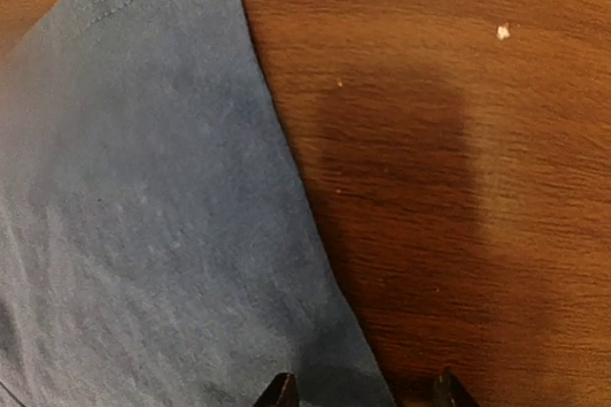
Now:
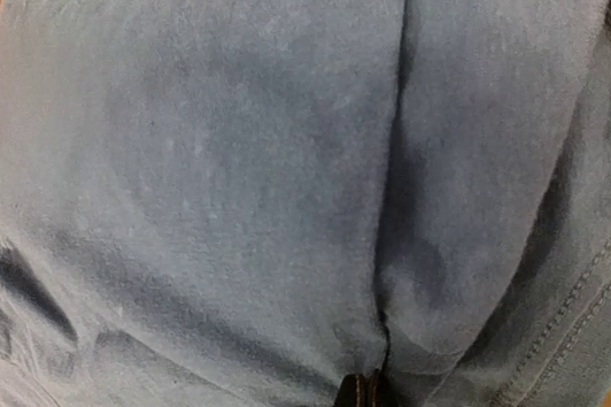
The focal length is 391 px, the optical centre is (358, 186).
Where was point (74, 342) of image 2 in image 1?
out of view
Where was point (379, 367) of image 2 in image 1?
moved
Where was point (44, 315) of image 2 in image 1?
out of view
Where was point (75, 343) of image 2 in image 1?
out of view
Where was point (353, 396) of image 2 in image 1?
on the gripper
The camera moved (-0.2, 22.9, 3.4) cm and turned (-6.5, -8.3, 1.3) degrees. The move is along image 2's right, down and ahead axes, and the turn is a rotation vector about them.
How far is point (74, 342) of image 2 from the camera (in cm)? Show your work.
In image 1: out of view, so can't triangulate
Depth by eye ~ 13.1 cm
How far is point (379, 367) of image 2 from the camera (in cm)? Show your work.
In image 1: it moved, so can't triangulate
Depth by eye ~ 9.4 cm
